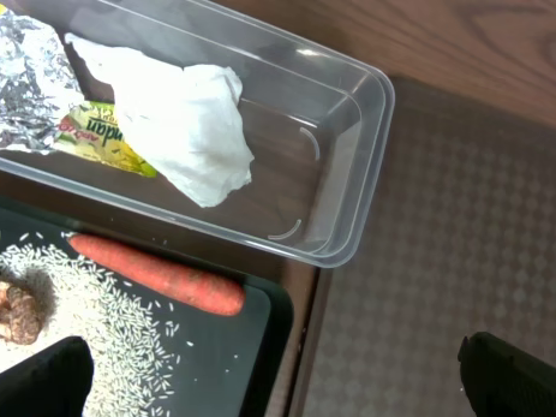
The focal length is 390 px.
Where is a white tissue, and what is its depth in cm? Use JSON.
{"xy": [185, 120], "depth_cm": 29.0}
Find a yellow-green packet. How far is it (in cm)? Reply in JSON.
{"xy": [107, 130], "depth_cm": 29.8}
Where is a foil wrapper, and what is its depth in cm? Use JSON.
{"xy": [23, 78], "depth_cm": 28.1}
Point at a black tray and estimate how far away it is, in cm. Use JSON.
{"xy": [250, 359], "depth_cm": 30.9}
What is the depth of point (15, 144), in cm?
27.9
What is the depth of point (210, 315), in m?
0.307
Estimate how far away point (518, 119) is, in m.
0.374
